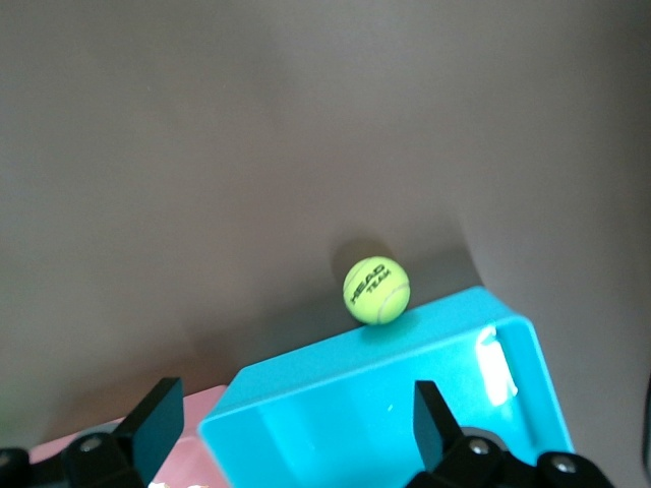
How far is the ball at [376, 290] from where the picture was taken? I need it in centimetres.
37.5 cm.

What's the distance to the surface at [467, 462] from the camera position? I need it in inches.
3.9 in.

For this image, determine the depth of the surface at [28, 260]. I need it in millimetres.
467 mm.

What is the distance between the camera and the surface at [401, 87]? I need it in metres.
0.383 m.

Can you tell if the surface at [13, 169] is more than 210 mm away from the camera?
Yep.

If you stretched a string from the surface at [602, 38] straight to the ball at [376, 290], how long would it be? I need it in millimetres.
312 mm.

